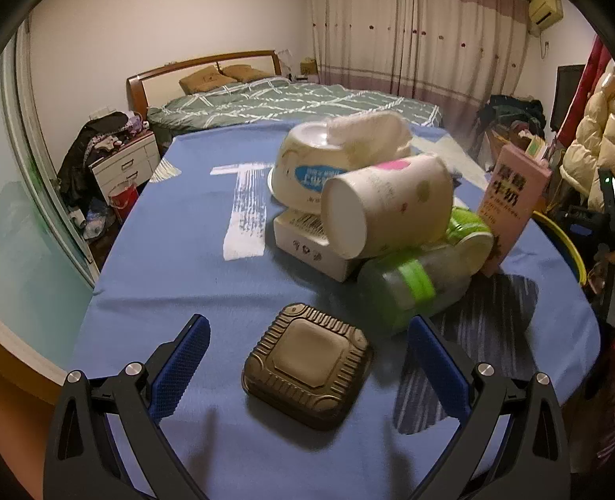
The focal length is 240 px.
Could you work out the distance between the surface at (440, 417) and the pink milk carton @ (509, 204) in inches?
It's about 7.0 in.
